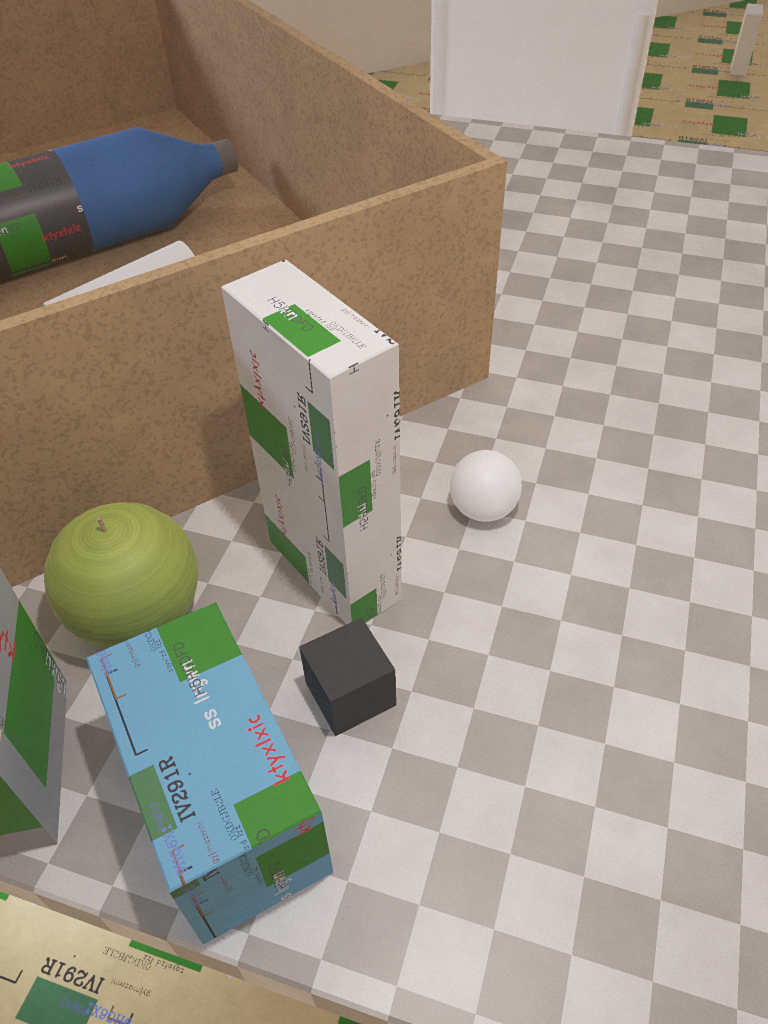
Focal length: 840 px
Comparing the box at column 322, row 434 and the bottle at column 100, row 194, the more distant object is the bottle.
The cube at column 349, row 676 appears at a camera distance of 431 millimetres.
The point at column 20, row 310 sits 715 millimetres from the camera.
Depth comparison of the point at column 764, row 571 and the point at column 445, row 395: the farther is the point at column 445, row 395.
